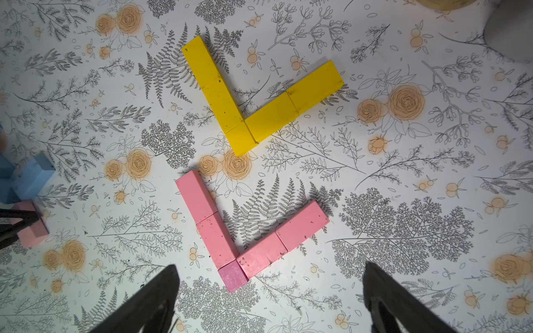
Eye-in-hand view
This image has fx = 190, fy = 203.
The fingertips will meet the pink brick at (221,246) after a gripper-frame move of 0.063 metres left, 0.104 metres down and 0.110 metres forward.
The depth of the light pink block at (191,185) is 0.246 metres.
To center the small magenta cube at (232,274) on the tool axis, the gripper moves 0.049 metres left and 0.132 metres down.
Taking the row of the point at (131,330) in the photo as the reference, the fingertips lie above it.
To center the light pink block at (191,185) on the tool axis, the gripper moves 0.104 metres left and 0.041 metres down.
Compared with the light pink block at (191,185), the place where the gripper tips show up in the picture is lower.
